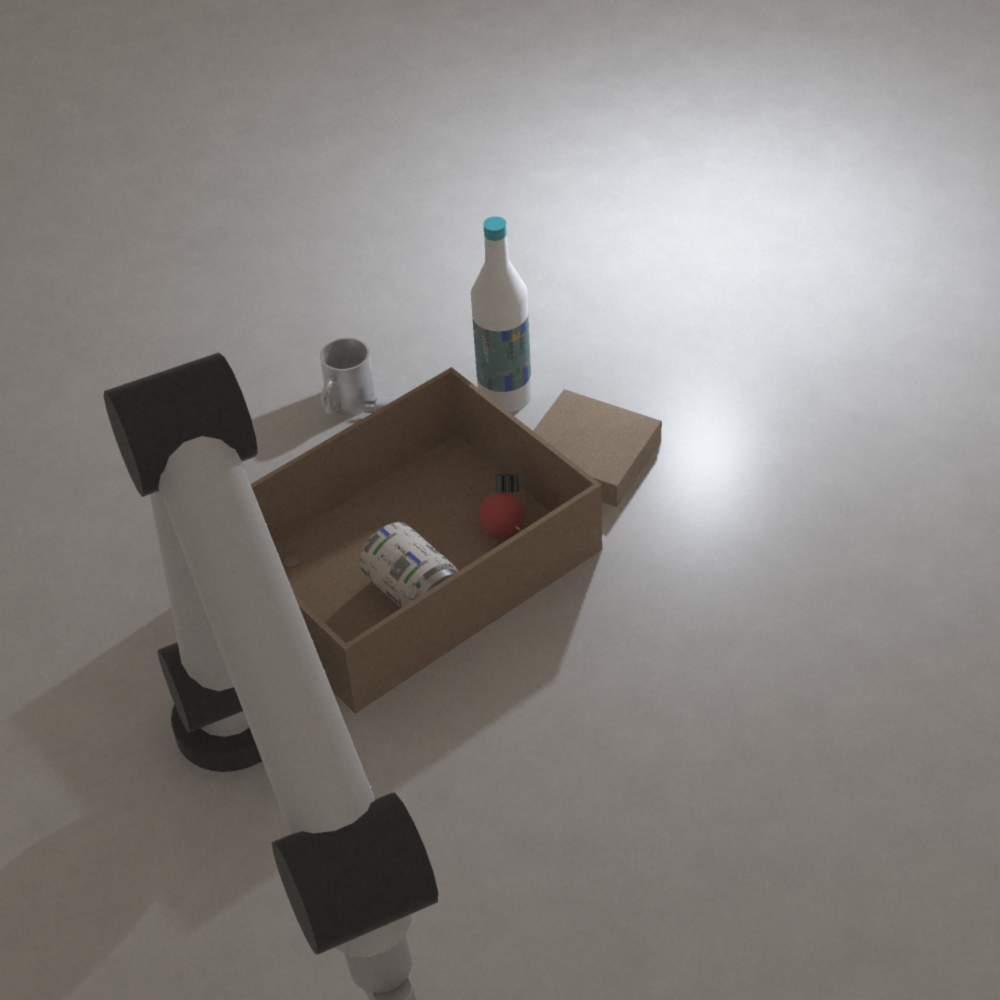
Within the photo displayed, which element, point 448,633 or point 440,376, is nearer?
point 448,633

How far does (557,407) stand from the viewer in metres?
2.580

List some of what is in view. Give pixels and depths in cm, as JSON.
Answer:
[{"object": "gear", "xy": [507, 483], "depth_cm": 243.5}, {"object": "box", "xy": [601, 440], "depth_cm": 253.1}]

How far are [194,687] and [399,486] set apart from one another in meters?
0.508

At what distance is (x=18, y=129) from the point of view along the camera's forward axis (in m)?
3.179

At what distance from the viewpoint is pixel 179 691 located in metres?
2.135

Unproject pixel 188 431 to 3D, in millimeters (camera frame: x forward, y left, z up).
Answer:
(1717, 283, 62)

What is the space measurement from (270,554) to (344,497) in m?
0.817

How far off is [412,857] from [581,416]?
1.069 meters

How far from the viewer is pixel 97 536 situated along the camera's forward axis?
8.222ft

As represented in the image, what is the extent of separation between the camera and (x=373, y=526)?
2491 mm

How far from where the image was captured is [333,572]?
2437mm

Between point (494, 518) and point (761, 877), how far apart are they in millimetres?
595

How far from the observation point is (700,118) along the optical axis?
3.110 metres

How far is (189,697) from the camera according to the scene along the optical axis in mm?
2139

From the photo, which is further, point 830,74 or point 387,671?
point 830,74

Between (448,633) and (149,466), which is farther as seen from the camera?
(448,633)

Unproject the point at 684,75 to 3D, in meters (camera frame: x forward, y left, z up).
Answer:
(3.199, -0.312, 0.718)
